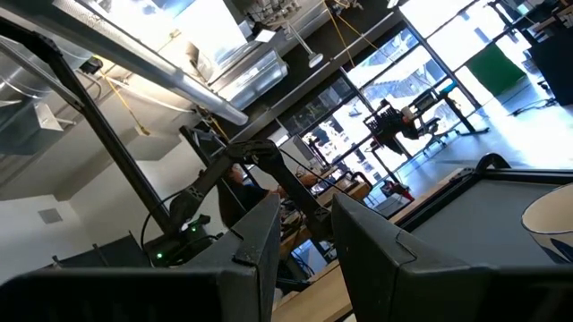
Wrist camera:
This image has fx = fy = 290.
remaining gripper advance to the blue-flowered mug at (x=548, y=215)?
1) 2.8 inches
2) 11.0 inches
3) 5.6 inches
3
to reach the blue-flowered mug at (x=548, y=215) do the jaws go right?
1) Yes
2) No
1
